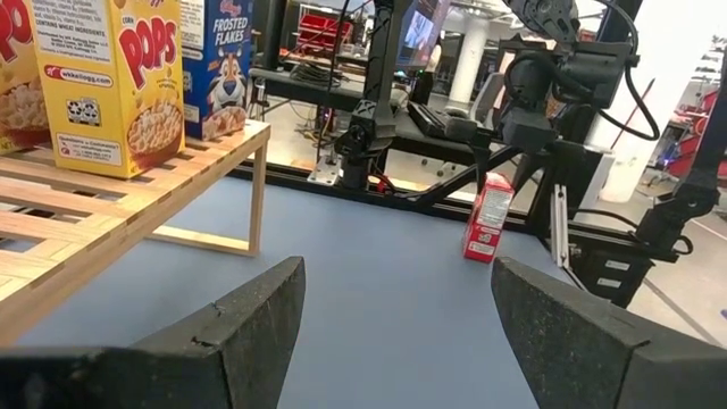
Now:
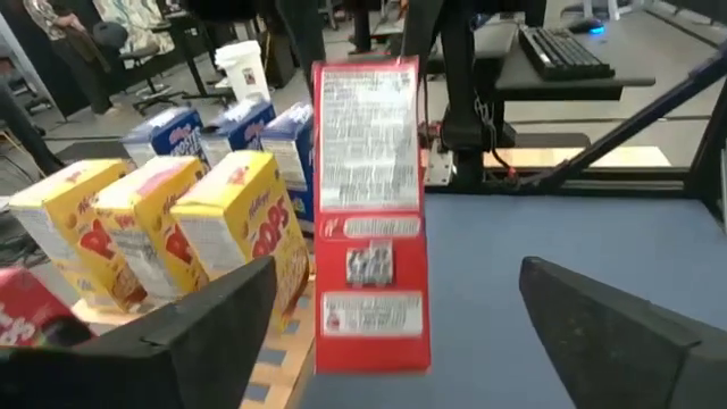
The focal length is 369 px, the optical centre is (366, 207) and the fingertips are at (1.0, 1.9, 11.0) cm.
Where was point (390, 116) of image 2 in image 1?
out of view
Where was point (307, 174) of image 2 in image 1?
[207, 47]
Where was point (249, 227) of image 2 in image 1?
[126, 3]
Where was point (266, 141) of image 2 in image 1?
out of view
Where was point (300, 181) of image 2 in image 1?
[197, 46]
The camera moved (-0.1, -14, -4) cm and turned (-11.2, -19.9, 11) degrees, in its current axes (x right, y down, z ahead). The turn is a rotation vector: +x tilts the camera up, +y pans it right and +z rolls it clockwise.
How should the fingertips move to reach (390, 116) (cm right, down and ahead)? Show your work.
Match in image 1: out of view, so can't triangulate
Depth ~ 13.0 cm
Right of the camera = (x - centre x) * depth / focal length = (390 - 366) * 13.0 / 369 = 0.8 cm
Down from the camera = (y - centre y) * depth / focal length = (116 - 207) * 13.0 / 369 = -3.2 cm
Offset = (right, down, depth) - fingertips = (0.8, -3.2, 13.0) - (1.0, 1.9, 11.0) = (-0.2, -5.1, 2.0) cm
Is that point where the fingertips would close? no
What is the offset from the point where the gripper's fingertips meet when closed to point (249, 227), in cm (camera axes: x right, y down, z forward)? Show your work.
Match in image 1: (126, 3)
Lens distortion: small
Without the rotation = (126, 3) rotated by (11.2, 19.9, -11) degrees = (226, -20)
Shift in y = -20 - 227 = -247 px
Pixels from centre = -20 - 207 = -227 px
Depth = (focal length * move down - pixels from centre * move ahead) / shift = (369 * (-14) - (-227) * (-4)) / (-247) = (-5166 - 908) / (-247) = -6074 / (-247) = 24.6 cm
Right of the camera = (x - centre x) * depth / focal length = (249 - 366) * 24.6 / 369 = -7.8 cm
Down from the camera = (y - centre y) * depth / focal length = (227 - 207) * 24.6 / 369 = 1.3 cm
Offset = (right, down, depth) - fingertips = (-7.8, 1.3, 24.6) - (1.0, 1.9, 11.0) = (-8.8, -0.6, 13.6) cm
Is that point where the fingertips would close? no
